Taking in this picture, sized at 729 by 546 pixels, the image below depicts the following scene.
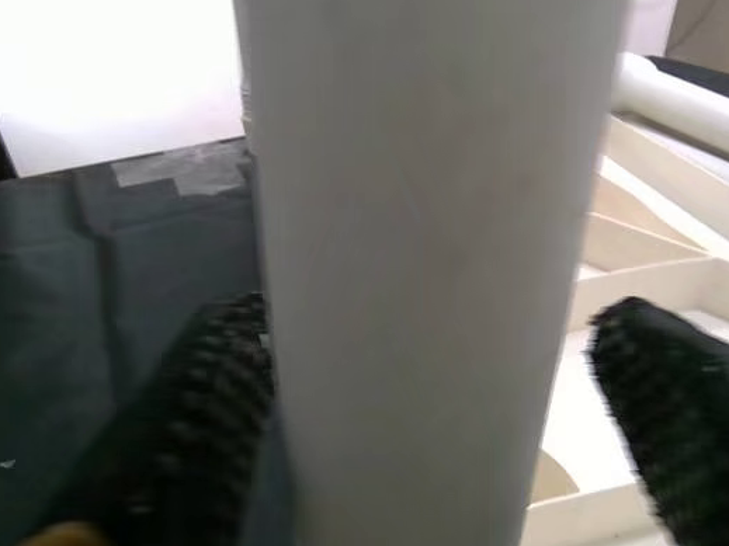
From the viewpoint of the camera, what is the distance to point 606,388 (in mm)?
85

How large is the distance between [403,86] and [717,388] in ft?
0.177

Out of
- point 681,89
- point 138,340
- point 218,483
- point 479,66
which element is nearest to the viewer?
point 479,66

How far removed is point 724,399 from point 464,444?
0.032 metres

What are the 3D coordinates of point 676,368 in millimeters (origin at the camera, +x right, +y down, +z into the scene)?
(41, 13, 74)

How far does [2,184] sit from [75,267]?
0.178m

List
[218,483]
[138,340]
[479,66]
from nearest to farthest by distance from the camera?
[479,66] < [218,483] < [138,340]

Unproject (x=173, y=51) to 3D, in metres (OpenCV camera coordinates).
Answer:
(-0.208, -0.242, 0.638)

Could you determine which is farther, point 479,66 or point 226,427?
point 226,427

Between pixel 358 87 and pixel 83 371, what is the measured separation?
12.82 inches

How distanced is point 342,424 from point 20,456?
276 mm

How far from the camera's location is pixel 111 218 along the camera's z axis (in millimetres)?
463

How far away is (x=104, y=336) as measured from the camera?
34.8 cm

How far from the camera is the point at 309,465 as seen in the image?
7.3 centimetres

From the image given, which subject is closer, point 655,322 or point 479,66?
point 479,66

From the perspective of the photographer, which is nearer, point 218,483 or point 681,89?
point 218,483

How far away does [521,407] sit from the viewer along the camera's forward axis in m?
0.065

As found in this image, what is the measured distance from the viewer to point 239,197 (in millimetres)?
489

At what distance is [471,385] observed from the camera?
61 millimetres

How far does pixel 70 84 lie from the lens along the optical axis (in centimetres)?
61.2

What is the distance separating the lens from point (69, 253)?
0.423m

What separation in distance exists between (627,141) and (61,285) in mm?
454

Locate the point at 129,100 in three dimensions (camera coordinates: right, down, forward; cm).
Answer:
(-25.8, -19.0, 64.5)
